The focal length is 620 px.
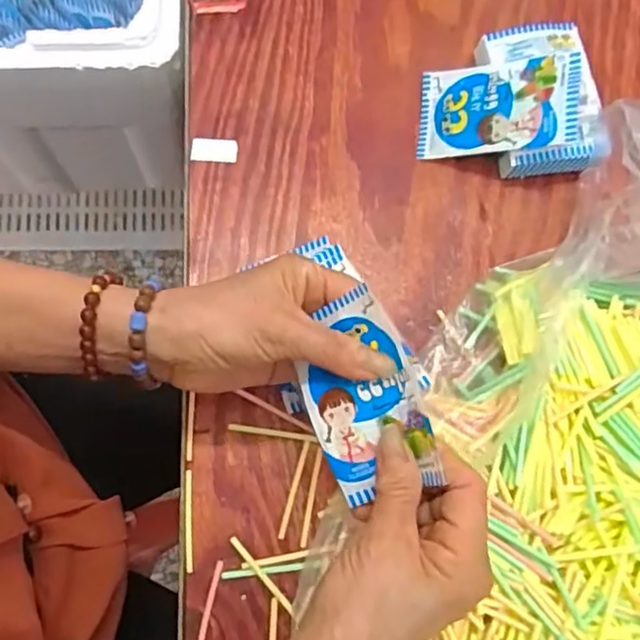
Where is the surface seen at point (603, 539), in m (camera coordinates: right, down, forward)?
(0.164, 0.128, 0.369)

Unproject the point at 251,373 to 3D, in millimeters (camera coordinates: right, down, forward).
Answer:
(-38, 29, 337)

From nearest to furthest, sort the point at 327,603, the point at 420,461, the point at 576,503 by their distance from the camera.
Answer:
the point at 327,603
the point at 420,461
the point at 576,503

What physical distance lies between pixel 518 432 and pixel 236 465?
0.18 meters

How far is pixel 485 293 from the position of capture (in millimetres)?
420

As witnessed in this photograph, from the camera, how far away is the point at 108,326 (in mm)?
308

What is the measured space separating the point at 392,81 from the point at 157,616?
47.7cm

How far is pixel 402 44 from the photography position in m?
0.48

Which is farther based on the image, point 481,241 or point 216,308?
point 481,241

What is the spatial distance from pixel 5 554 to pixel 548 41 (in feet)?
1.56

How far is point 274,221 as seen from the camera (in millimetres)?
442

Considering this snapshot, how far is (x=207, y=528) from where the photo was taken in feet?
1.25

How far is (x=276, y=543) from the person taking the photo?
1.257 ft

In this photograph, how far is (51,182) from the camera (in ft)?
2.05

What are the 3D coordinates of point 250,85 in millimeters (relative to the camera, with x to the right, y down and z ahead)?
(-52, -173, 467)

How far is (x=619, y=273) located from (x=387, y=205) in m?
0.16

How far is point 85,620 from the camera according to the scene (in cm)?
38.2

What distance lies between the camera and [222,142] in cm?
45.2

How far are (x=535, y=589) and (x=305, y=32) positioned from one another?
0.41 metres

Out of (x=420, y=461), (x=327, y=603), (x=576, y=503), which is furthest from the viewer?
(x=576, y=503)

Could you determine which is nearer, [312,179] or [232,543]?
[232,543]

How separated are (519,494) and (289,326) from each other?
0.18 meters

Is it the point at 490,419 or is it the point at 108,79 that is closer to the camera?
the point at 490,419
